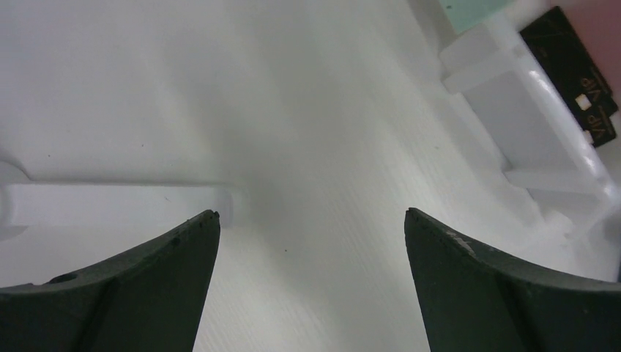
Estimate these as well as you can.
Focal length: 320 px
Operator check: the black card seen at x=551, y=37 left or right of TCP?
right
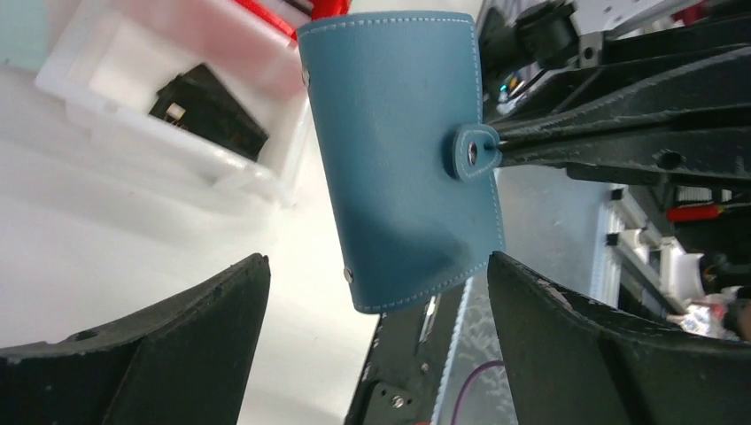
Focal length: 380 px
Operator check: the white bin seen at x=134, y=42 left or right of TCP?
left
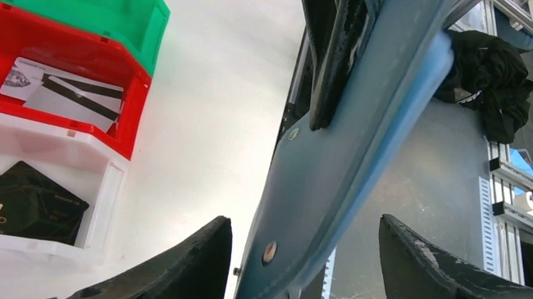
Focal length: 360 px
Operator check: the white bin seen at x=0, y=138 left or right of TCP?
left
